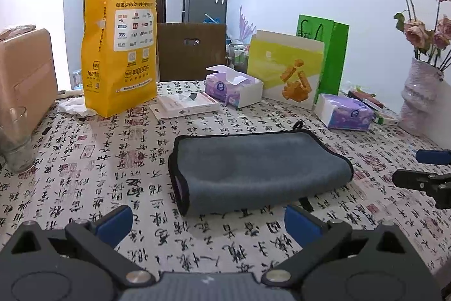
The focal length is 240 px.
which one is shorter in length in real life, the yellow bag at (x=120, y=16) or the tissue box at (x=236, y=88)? the tissue box
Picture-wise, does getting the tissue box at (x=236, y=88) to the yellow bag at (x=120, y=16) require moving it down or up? up
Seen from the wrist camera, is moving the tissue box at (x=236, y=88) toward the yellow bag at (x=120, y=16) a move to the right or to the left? left
